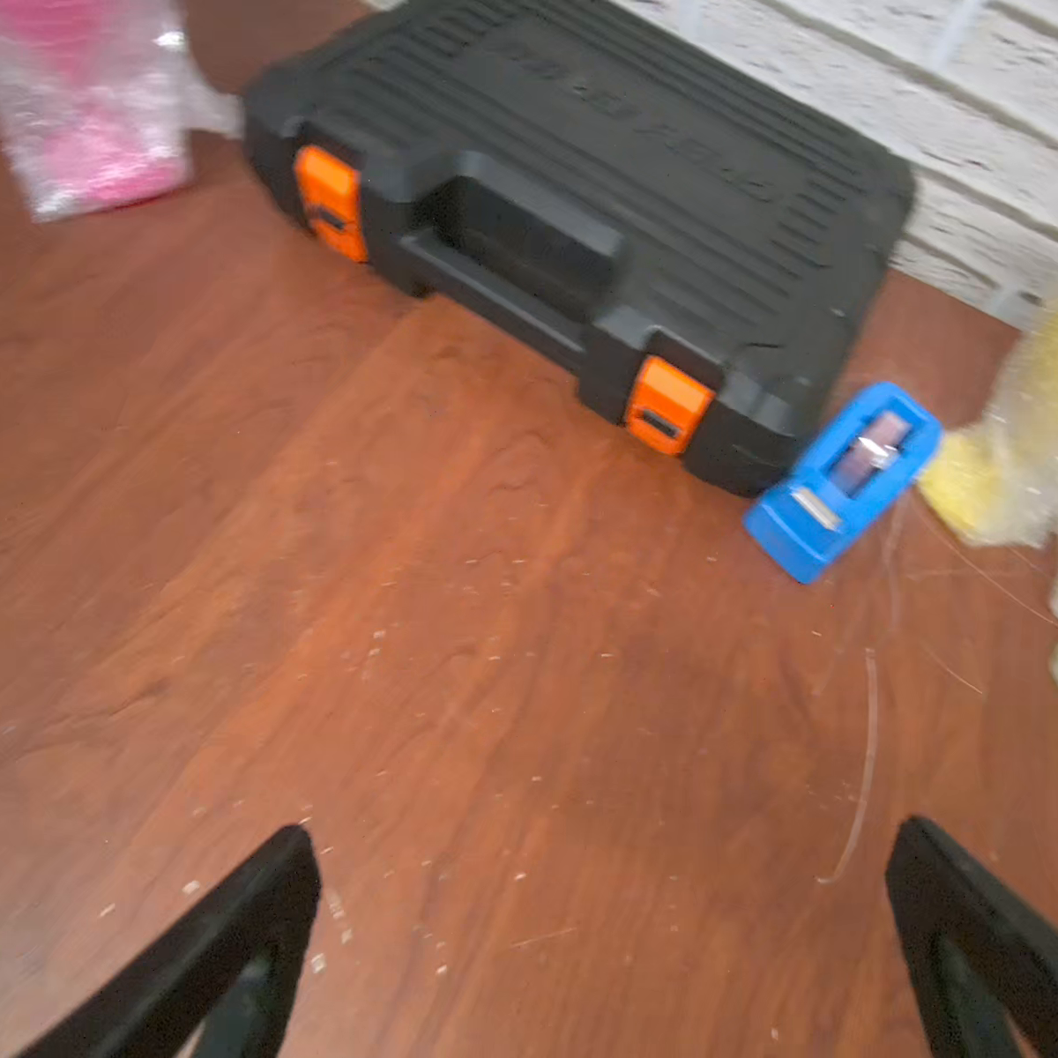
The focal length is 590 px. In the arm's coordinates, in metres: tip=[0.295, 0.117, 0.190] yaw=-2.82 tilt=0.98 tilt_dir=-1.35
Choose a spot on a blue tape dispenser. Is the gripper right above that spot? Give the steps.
Blue tape dispenser: pixel (875, 446)
Where the gripper would land: (542, 867)
Error right in the picture ≈ 0.165 m
Error up in the picture ≈ 0.188 m
Picture right, in the arm's axes = (cos(yaw), sin(yaw)) = (cos(-2.82), sin(-2.82)) = (-0.949, -0.316)
Picture up, in the arm's axes = (-sin(yaw), cos(yaw)) = (0.316, -0.949)
Move = error right × picture right + error up × picture up = 0.165 × (-0.949, -0.316) + 0.188 × (0.316, -0.949) = (-0.097, -0.231) m
Goal = tip + move = (0.295, 0.117) + (-0.097, -0.231) = (0.198, -0.114) m
Distance to move = √((-0.097)² + (-0.231)²) = 0.251 m
Lined up (within 0.02 m)? 0.251 ≥ 0.02, so no
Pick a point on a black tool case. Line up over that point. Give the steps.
Black tool case: pixel (663, 222)
Where the gripper would land: (542, 867)
Error right in the picture ≈ 0.044 m
Error up in the picture ≈ 0.296 m
Picture right, in the arm's axes = (cos(yaw), sin(yaw)) = (cos(-2.82), sin(-2.82)) = (-0.949, -0.316)
Picture up, in the arm's axes = (-sin(yaw), cos(yaw)) = (0.316, -0.949)
Move = error right × picture right + error up × picture up = 0.044 × (-0.949, -0.316) + 0.296 × (0.316, -0.949) = (0.052, -0.295) m
Goal = tip + move = (0.295, 0.117) + (0.052, -0.295) = (0.347, -0.178) m
Distance to move = √(0.052² + (-0.295)²) = 0.300 m
Lined up before moving (within 0.02 m)? 0.300 ≥ 0.02, so no
